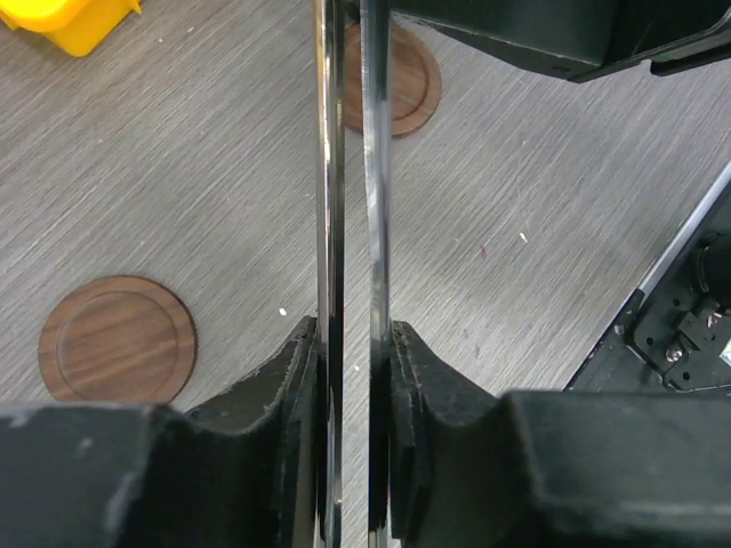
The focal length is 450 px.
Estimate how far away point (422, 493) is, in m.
0.068
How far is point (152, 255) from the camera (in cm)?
28.6
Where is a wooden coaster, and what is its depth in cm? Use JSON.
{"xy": [118, 339], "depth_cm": 27.1}
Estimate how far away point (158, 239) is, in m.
0.288
